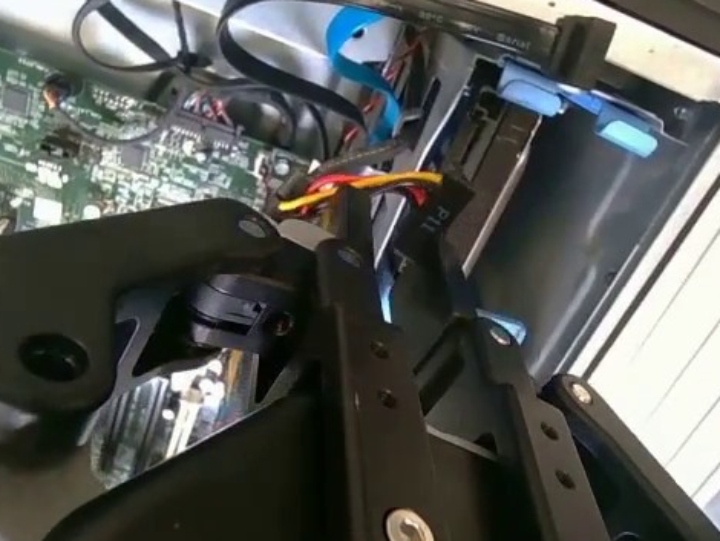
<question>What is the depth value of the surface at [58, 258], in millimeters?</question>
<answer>82 millimeters or so.</answer>
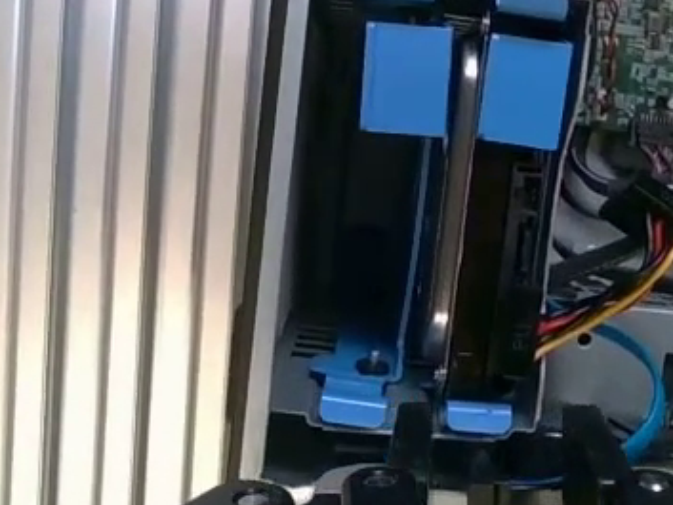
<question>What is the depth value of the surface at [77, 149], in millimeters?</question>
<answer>350 millimeters or so.</answer>
